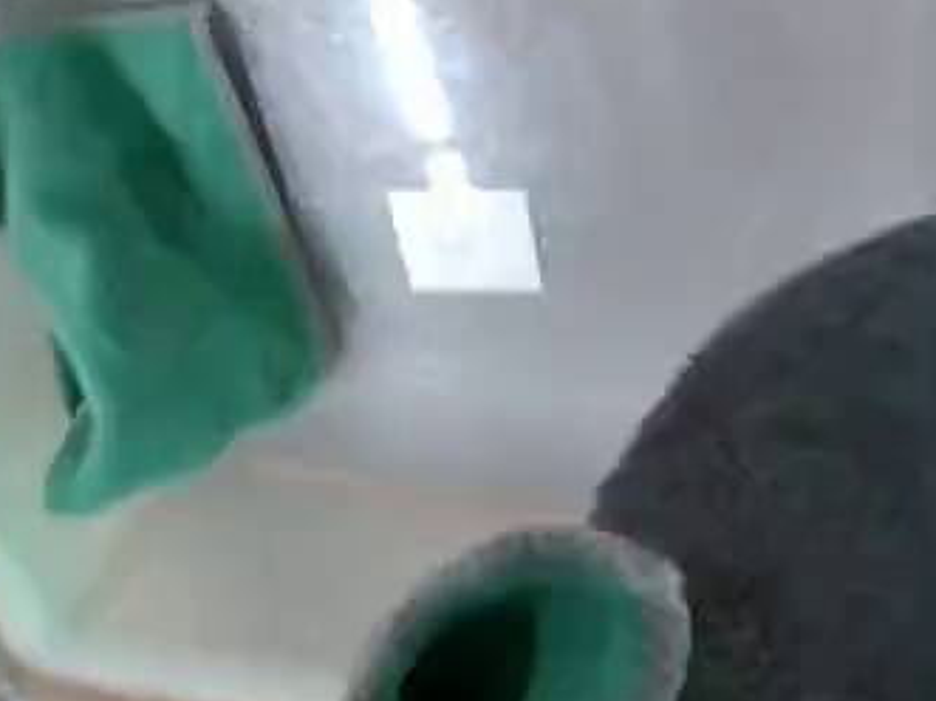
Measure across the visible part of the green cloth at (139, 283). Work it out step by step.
Physical size ~ 13.5 cm
Edge pixels: (52, 31), (202, 466)
Apparent size = sqrt((202 - 52)**2 + (466 - 31)**2) = 460 px
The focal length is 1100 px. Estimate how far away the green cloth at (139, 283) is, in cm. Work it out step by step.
Depth = focal length * physical size / apparent size = 1100 * 13.5 / 460 = 32.3 cm
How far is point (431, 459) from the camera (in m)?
0.402
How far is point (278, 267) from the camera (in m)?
0.344
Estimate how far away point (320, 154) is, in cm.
33.0
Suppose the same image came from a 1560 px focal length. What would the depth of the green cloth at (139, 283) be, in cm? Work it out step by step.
Depth = focal length * physical size / apparent size = 1560 * 13.5 / 460 = 45.8 cm
